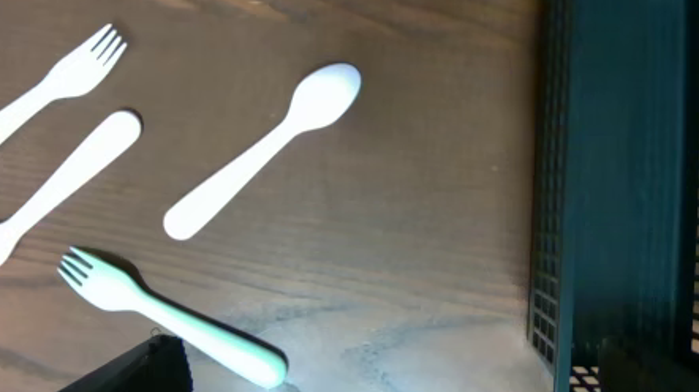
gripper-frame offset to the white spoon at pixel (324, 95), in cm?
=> In the gripper frame, the offset from the fingertips to the white spoon at pixel (324, 95) is 4.0 cm to the left, 2.4 cm down and 25.3 cm forward.
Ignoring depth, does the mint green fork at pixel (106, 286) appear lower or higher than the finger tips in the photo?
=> In the photo, the mint green fork at pixel (106, 286) appears higher than the finger tips.
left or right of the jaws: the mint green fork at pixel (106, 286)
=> Left, no doubt.
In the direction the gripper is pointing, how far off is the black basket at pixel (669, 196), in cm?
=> 23.9 cm forward.
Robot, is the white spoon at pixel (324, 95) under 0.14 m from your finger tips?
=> nope
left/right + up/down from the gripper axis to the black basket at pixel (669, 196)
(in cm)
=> Aligning the claw with the black basket at pixel (669, 196) in the end effector's frame takes 19.4 cm to the right and 9.0 cm down.
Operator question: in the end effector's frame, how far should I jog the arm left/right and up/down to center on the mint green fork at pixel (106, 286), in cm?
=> You'd move 17.4 cm to the left and 12.6 cm down.
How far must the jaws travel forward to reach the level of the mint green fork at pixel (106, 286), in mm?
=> Roughly 186 mm.
